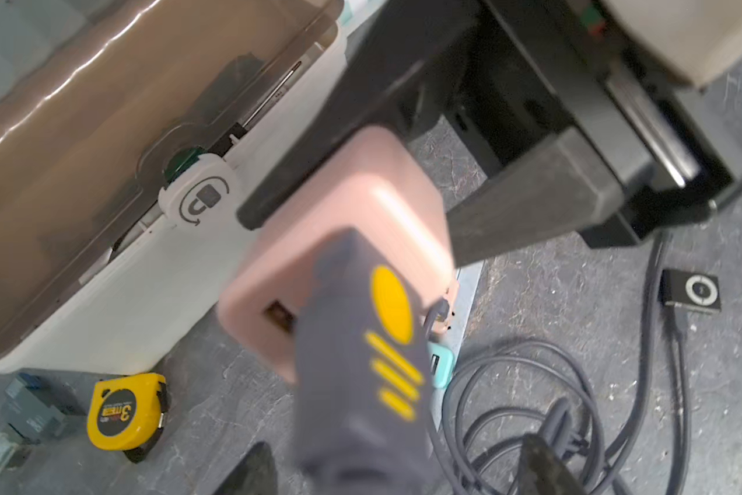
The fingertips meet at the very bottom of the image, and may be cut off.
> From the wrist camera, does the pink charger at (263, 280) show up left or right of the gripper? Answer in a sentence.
Aligning the TCP with the pink charger at (263, 280) requires a shift to the left.
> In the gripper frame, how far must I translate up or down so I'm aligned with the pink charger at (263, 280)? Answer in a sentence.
To line the gripper up with the pink charger at (263, 280) in its own frame, it must move 5 cm up.
